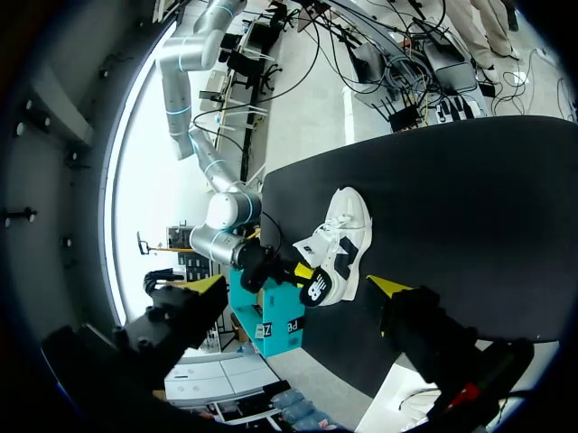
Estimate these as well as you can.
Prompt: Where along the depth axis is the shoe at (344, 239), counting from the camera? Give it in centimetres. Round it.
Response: 40

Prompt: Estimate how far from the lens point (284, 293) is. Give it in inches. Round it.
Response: 21

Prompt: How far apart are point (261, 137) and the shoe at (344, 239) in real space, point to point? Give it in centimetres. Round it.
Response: 304

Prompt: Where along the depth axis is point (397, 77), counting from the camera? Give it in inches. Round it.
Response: 32

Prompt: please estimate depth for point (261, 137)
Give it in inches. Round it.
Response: 120

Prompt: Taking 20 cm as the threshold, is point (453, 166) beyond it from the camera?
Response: Yes.

